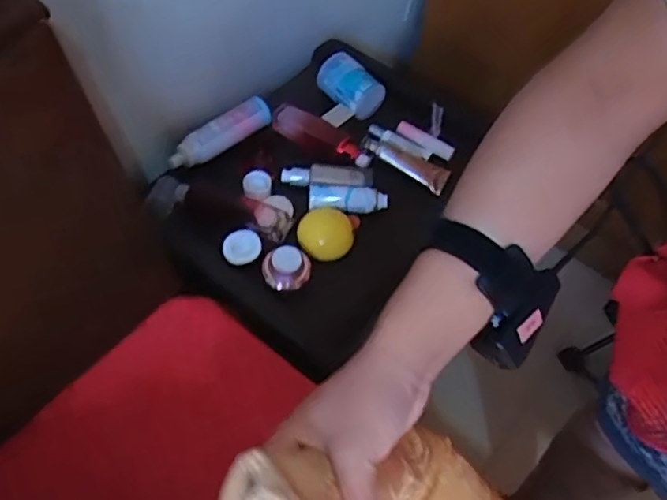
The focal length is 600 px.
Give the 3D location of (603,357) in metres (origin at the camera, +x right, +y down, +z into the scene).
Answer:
(0.541, 0.216, 1.206)

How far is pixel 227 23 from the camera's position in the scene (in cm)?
78.2

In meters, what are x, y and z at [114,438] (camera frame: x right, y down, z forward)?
(-0.228, 0.197, 0.626)

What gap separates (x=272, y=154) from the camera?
2.762 feet

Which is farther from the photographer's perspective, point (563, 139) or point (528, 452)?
point (528, 452)

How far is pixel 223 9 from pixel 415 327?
0.561m

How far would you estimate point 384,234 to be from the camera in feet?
2.605

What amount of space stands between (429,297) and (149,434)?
41.1 cm

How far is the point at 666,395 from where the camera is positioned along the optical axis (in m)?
0.513

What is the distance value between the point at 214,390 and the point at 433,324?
0.379 metres

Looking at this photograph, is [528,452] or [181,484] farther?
[528,452]

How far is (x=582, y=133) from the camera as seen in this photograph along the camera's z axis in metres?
0.363

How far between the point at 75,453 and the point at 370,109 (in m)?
0.613

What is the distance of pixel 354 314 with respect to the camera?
74.3 centimetres

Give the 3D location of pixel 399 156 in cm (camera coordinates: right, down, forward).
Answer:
(9.5, -13.5, 86.6)

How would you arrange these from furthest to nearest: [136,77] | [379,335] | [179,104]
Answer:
[179,104], [136,77], [379,335]

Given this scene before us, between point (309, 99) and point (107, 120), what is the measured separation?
29.0cm

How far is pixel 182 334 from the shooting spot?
0.668m

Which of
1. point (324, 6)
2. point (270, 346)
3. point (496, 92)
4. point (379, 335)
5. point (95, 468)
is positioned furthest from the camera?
point (496, 92)

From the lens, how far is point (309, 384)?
67.4 centimetres

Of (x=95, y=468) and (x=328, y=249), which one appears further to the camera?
(x=328, y=249)

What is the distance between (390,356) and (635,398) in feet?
1.049

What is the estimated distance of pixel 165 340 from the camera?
2.168 ft
